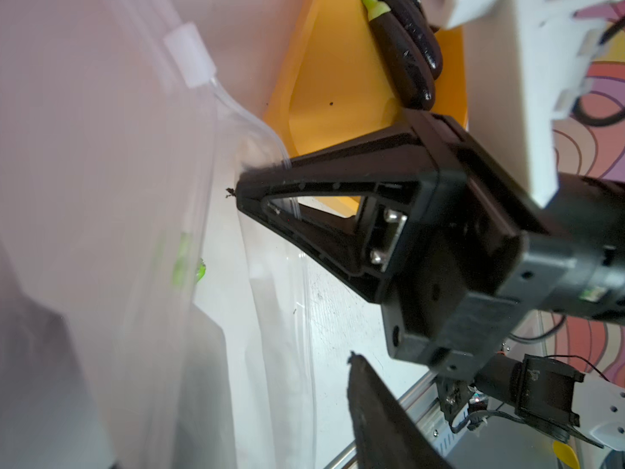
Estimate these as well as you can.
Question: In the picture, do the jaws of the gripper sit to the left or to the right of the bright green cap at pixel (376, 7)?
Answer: Left

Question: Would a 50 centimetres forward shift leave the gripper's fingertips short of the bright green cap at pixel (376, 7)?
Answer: No

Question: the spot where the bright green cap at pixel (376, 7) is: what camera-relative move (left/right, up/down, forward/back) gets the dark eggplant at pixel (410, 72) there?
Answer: 4.7 centimetres to the left, 7.2 centimetres up and 1.0 centimetres back

